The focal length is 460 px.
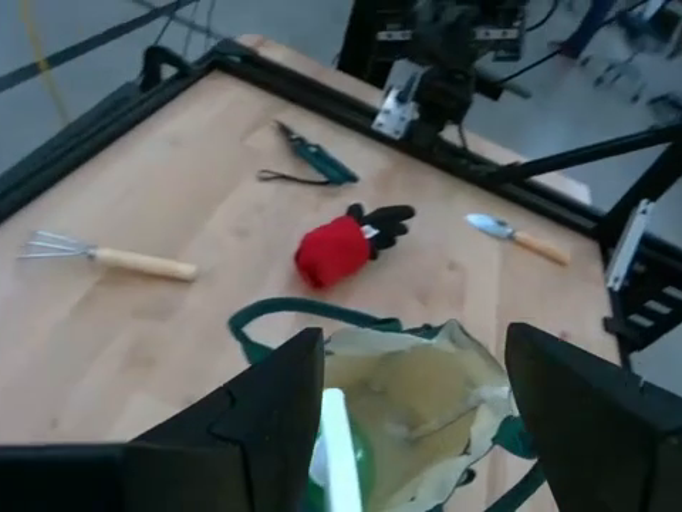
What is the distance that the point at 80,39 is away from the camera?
95.77 inches

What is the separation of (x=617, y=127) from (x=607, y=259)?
12.183 feet

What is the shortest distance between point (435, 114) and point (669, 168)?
1.228 ft

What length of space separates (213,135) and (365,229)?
0.944 ft

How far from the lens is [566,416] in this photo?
0.076 metres

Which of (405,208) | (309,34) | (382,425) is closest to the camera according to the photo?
(382,425)

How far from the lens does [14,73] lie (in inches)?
81.77

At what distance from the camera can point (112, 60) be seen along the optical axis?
7.852ft

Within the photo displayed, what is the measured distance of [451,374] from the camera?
1.230 ft

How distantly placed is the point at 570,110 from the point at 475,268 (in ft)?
12.112

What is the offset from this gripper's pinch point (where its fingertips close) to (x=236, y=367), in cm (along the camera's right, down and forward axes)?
(-11.6, 8.6, 33.5)

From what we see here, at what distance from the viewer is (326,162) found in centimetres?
68.4

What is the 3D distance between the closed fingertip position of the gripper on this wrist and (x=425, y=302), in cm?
47.4

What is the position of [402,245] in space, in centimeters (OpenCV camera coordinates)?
(8.6, -1.5, 63.4)

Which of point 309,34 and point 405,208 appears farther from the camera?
point 309,34

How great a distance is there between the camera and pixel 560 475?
0.079m

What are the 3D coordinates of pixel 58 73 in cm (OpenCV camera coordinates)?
(-129.5, -84.1, 218.8)

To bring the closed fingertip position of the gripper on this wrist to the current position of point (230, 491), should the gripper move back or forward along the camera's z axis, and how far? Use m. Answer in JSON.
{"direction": "back", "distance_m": 0.053}

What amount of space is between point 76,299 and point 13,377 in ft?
0.280

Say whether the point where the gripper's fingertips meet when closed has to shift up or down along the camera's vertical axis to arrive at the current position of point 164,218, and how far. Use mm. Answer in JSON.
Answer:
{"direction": "up", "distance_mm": 63}

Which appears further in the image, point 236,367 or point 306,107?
point 306,107

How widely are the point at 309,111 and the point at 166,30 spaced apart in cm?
242.0

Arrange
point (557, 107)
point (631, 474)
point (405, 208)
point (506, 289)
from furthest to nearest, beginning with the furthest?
point (557, 107), point (506, 289), point (405, 208), point (631, 474)

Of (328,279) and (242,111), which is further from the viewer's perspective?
(242,111)

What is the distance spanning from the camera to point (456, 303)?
23.08 inches

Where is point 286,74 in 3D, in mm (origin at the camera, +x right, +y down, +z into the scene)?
(-96, -323, 829)

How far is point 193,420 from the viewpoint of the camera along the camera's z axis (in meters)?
0.064
